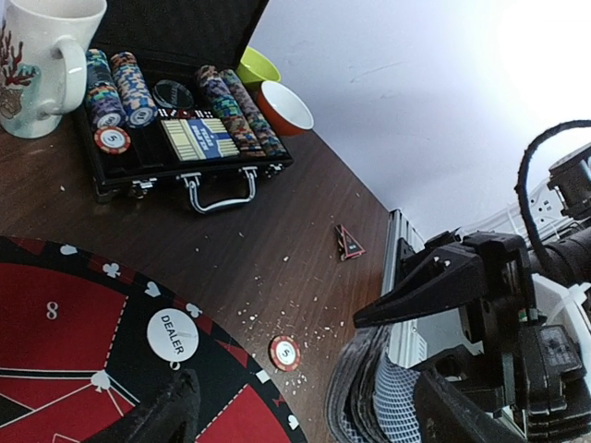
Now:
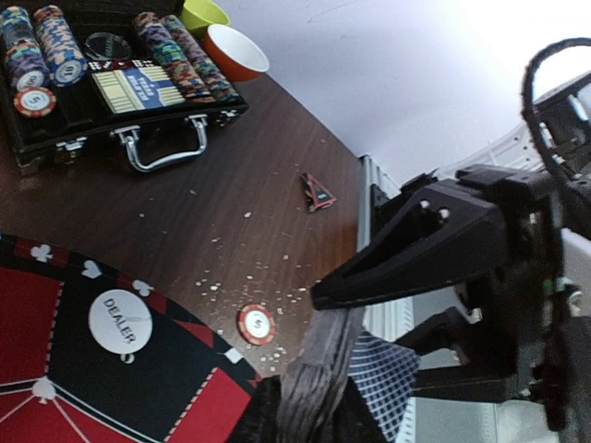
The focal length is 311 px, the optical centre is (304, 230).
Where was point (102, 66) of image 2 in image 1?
[169, 114]
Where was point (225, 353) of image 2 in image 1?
[256, 374]
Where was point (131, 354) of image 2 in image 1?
[178, 363]
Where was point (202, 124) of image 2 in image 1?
[253, 175]
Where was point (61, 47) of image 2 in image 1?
[136, 94]
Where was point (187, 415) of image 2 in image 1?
[218, 420]
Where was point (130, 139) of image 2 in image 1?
[193, 184]
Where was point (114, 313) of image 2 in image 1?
[168, 327]
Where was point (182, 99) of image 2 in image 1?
[237, 151]
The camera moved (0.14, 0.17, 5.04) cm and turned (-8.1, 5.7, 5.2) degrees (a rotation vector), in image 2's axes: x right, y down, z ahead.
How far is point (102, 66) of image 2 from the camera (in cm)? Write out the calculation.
In image 1: (169, 114)
Lens distortion: too large to triangulate
Estimated depth ≈ 25.2 cm
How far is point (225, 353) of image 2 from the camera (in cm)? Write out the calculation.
In image 1: (256, 374)
Lens distortion: too large to triangulate
Estimated depth ≈ 23.8 cm
